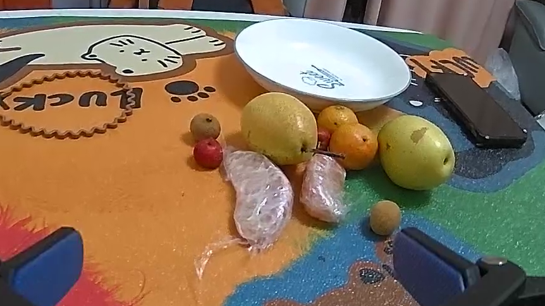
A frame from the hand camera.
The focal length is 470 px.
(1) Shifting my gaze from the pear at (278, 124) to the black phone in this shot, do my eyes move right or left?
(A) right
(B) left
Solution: A
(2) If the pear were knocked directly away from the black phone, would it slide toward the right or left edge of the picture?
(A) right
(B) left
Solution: B
